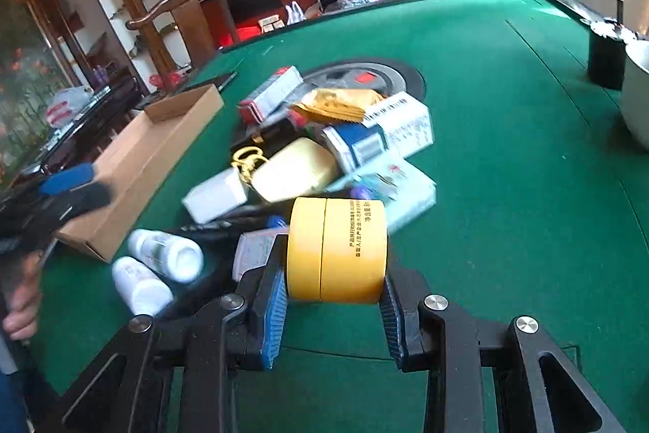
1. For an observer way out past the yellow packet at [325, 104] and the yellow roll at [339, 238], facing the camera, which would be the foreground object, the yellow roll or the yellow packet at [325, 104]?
the yellow packet
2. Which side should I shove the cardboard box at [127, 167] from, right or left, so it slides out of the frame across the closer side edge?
right
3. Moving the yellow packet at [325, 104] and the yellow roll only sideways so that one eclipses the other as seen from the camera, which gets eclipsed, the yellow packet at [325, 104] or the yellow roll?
the yellow packet
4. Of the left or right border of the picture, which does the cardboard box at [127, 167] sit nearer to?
left
